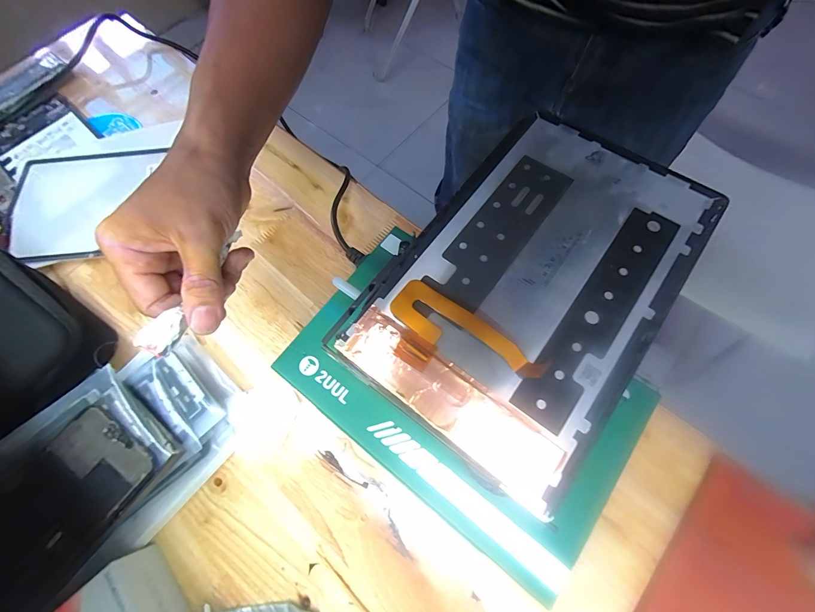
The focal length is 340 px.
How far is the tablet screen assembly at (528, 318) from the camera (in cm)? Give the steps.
Opposite edges: (624, 149), (452, 450)
Real size ≈ 21.8 cm
Apparent size = sqrt((624 - 452)^2 + (450 - 149)^2) = 347 px
Depth = focal length * real size / apparent size = 340 * 21.8 / 347 = 21.4 cm
